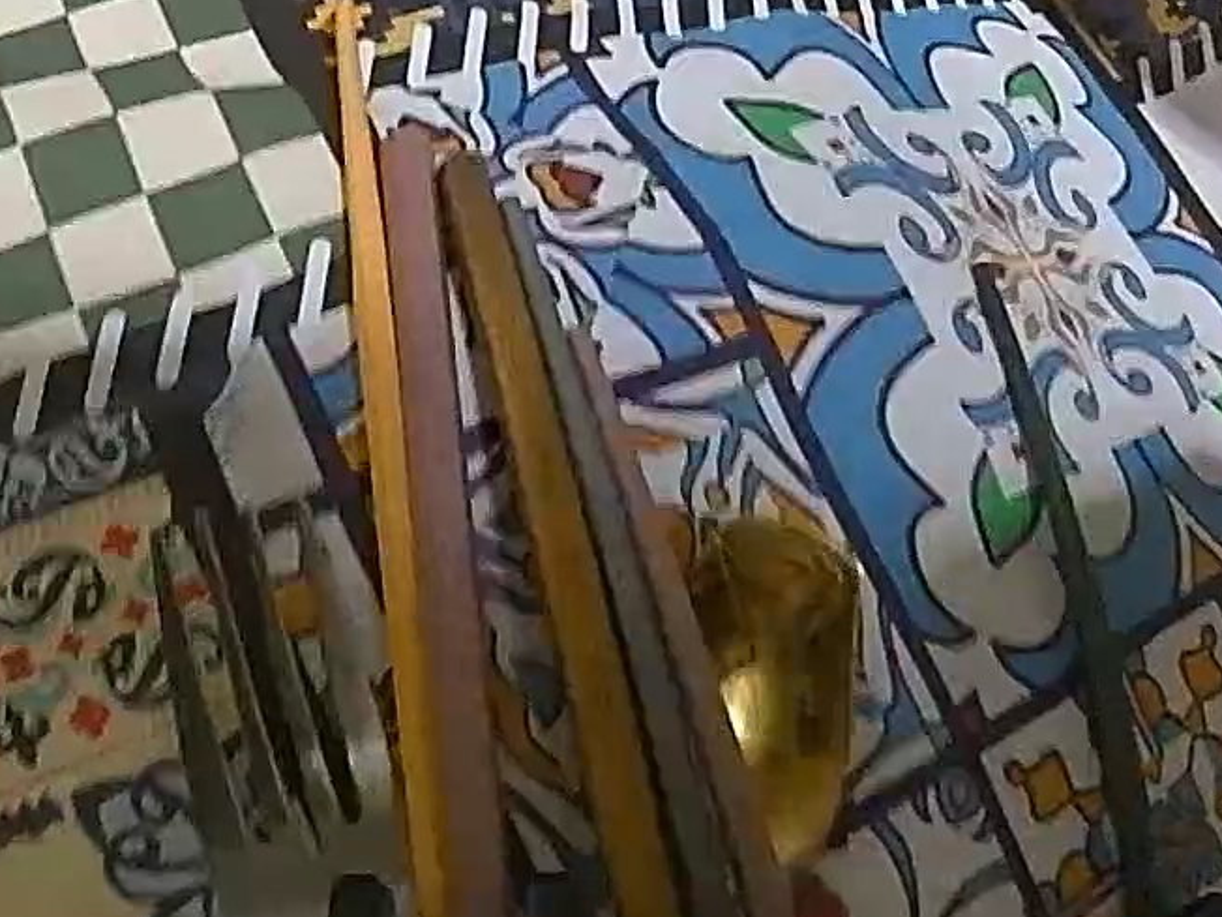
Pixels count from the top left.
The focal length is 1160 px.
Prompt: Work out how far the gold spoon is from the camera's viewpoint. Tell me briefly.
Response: From the viewpoint of this photo, the gold spoon is 14.3 centimetres away.

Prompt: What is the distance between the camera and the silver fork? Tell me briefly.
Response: The distance from the camera to the silver fork is 14.0 centimetres.

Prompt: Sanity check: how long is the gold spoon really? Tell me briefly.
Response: Along its longest axis, the gold spoon measures 4.0 centimetres.

